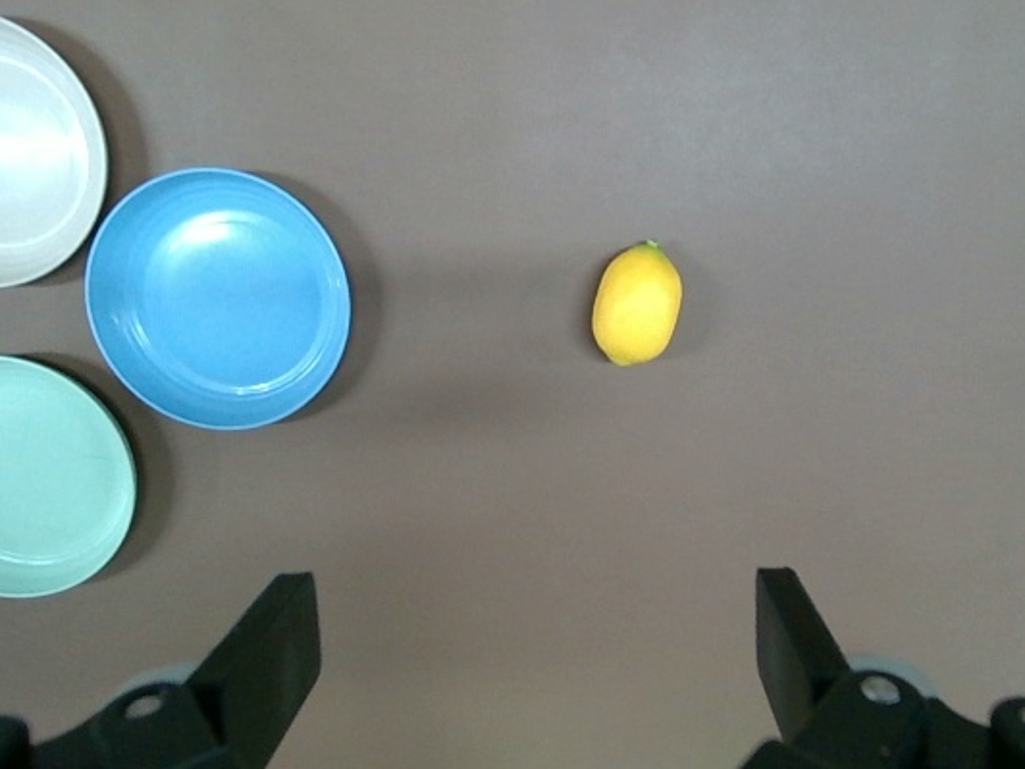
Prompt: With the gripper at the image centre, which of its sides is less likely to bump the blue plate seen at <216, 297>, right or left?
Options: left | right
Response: right

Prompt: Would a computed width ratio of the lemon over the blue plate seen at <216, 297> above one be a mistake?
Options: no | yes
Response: yes

